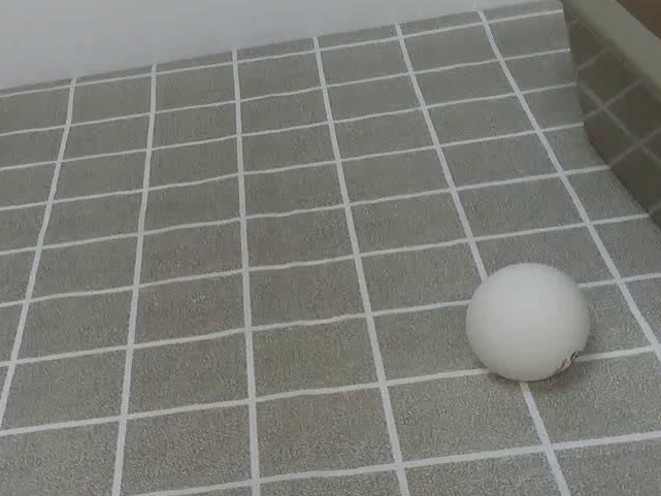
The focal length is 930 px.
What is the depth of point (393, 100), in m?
0.49
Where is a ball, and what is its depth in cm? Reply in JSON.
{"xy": [526, 323], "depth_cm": 30.5}
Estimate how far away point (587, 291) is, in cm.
35.5
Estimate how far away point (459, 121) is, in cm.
46.2
